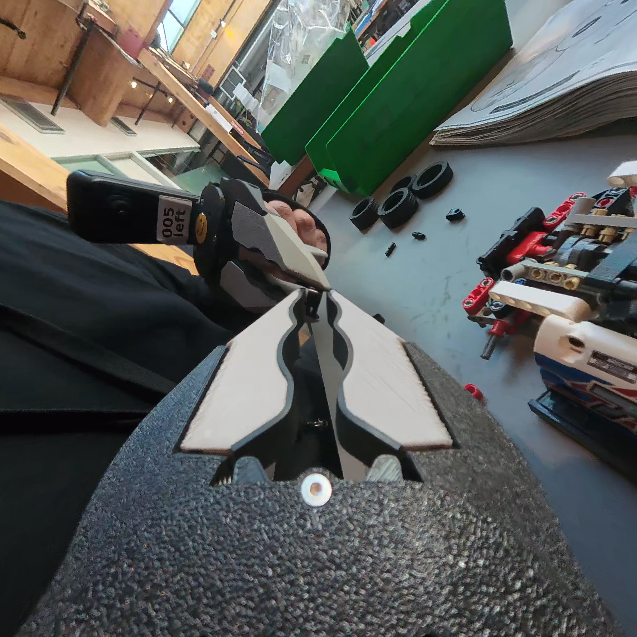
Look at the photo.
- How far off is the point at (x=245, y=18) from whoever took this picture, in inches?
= 193.5
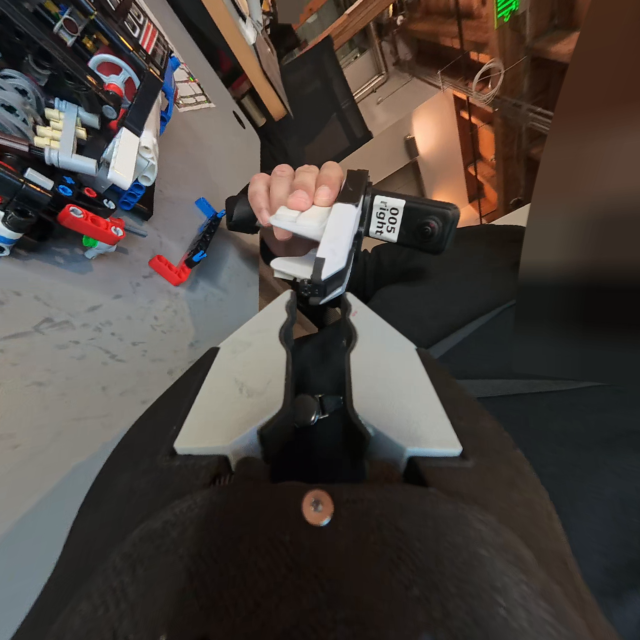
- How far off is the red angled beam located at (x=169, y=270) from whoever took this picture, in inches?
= 7.0
